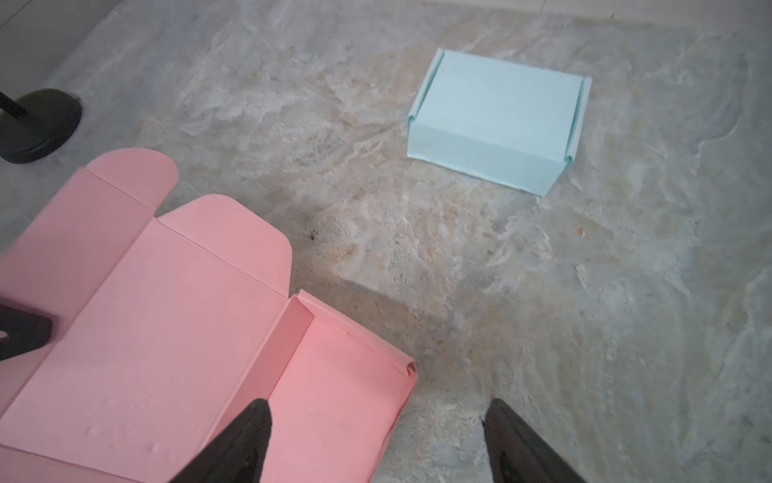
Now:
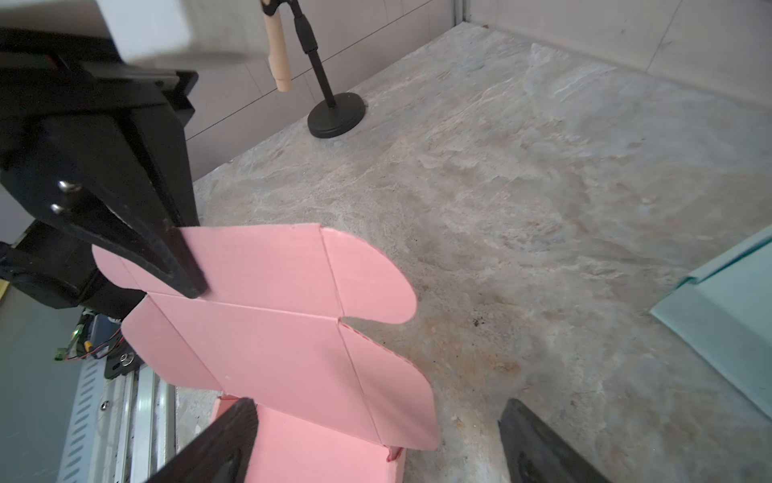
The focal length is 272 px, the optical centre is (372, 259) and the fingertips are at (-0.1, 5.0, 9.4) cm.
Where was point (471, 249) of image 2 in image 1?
[276, 184]
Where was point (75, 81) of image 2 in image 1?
out of view
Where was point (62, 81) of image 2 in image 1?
out of view
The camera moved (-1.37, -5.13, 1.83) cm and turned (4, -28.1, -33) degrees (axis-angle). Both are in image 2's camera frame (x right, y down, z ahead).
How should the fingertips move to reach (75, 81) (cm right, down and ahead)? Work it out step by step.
Same point in image 1: out of view, so can't triangulate
Estimated depth: about 9.6 cm
Right of the camera: about -10.4 cm
Down from the camera: about -6.0 cm
Offset = (right, down, depth) - fingertips = (-10.4, -6.0, 9.6) - (-0.1, 5.0, 9.4) = (-10.3, -11.0, 0.2) cm
Between the fingers? no
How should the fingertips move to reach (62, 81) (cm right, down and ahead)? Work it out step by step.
Same point in image 1: out of view, so can't triangulate
Estimated depth: about 9.3 cm
Right of the camera: about -10.5 cm
Down from the camera: about -5.8 cm
Offset = (right, down, depth) - fingertips = (-10.5, -5.8, 9.3) - (-0.1, 5.0, 9.4) = (-10.4, -10.8, -0.1) cm
Between the fingers? no
